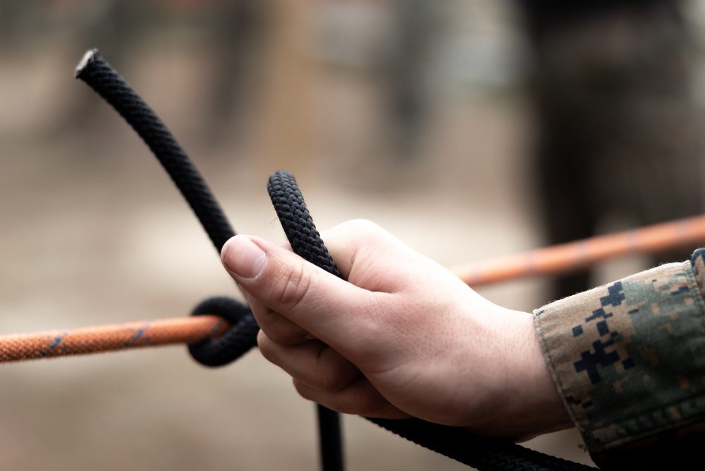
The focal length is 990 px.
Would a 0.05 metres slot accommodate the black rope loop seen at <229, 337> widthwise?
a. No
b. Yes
b
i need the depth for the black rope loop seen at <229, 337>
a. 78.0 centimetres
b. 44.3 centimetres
b
